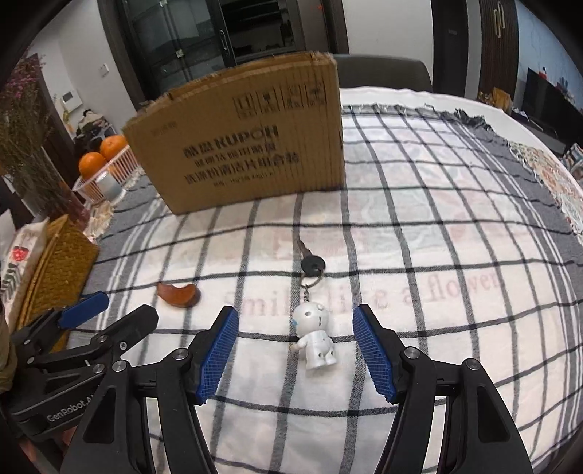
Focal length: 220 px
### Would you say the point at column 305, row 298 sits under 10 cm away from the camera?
No

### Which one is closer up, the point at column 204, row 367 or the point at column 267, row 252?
The point at column 204, row 367

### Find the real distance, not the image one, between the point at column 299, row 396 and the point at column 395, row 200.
22.2 cm

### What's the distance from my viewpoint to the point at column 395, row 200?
23.6 cm

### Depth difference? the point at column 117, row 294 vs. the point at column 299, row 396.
8.3 cm

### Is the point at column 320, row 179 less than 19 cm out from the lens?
No

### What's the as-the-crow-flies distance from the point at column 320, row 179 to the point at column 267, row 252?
10.3 cm

